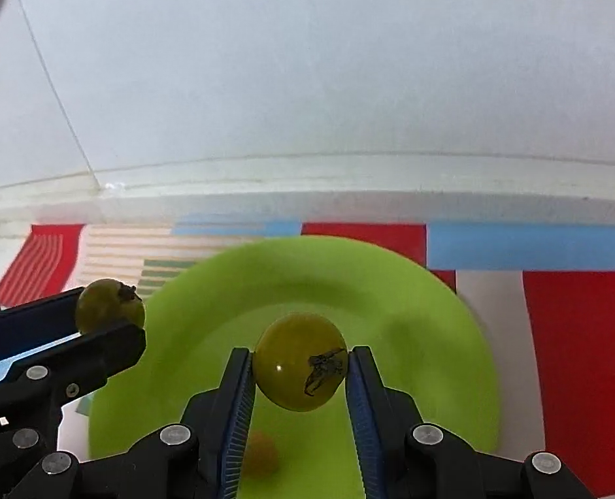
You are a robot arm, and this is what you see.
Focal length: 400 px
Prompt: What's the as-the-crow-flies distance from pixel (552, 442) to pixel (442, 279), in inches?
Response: The 3D distance between pixel (552, 442) and pixel (442, 279) comes to 4.8 inches.

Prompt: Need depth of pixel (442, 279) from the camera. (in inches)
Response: As far as I can tell, pixel (442, 279) is 9.6 inches from the camera.

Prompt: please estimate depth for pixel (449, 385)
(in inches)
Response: The distance from the camera to pixel (449, 385) comes out to 7.2 inches.

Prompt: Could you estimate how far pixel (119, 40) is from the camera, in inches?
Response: The camera depth at pixel (119, 40) is 8.7 inches.

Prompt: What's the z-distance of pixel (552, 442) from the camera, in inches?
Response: In this image, the depth of pixel (552, 442) is roughly 6.3 inches.

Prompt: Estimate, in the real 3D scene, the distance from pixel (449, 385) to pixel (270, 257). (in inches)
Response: Straight-line distance, pixel (449, 385) to pixel (270, 257): 5.4 inches.

